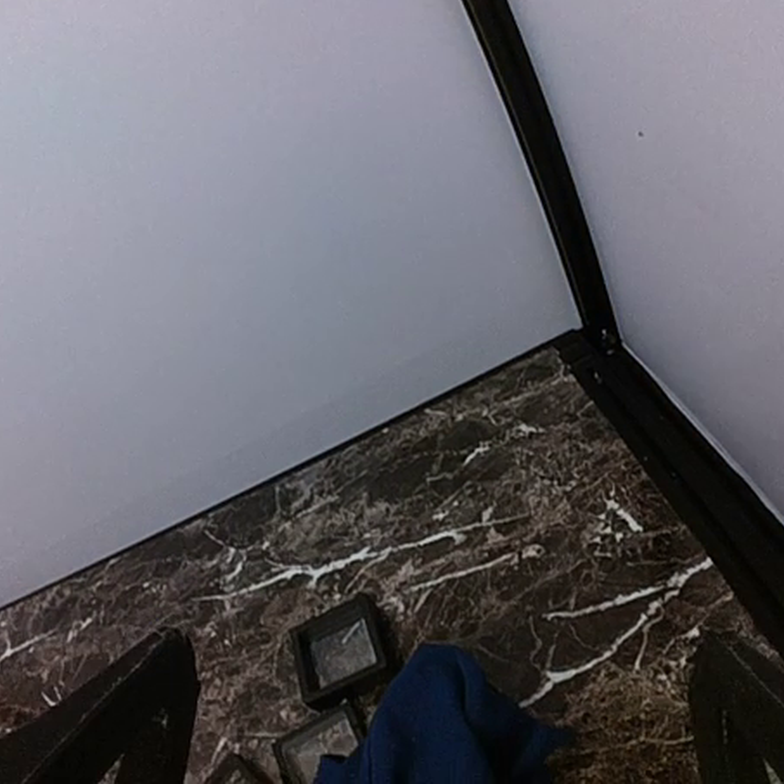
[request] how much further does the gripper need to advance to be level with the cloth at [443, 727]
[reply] 4.3in
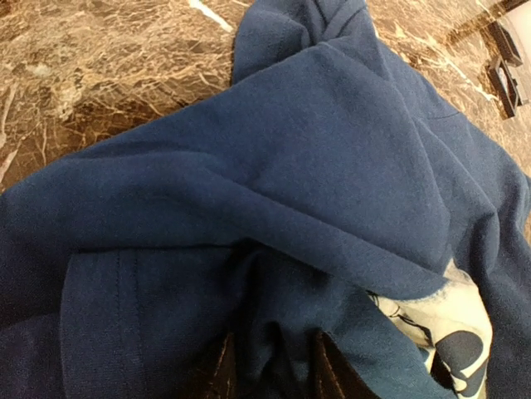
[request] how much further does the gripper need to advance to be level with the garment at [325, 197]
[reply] 1.5in
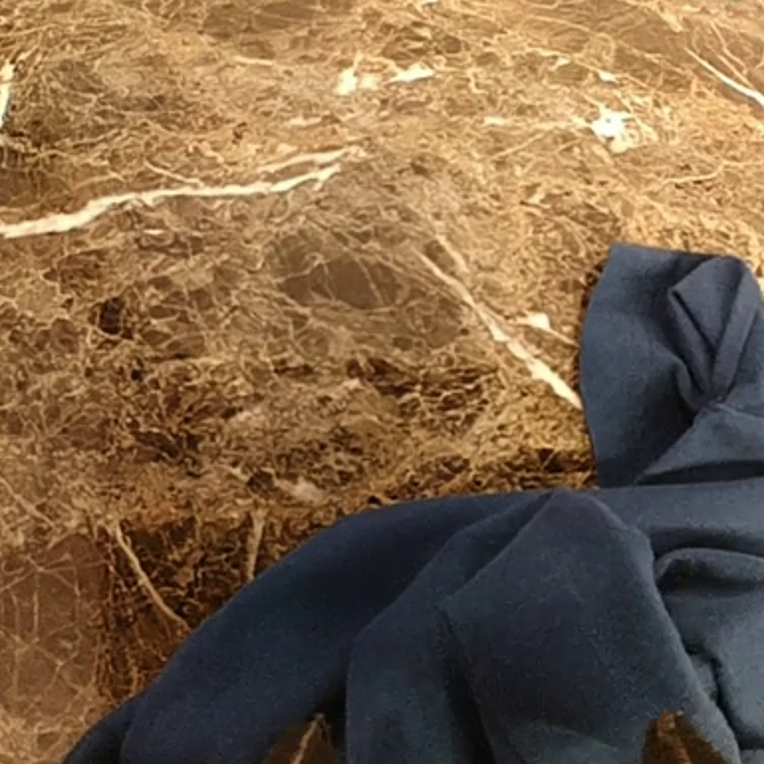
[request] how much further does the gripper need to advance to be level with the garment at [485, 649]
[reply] 1.4in
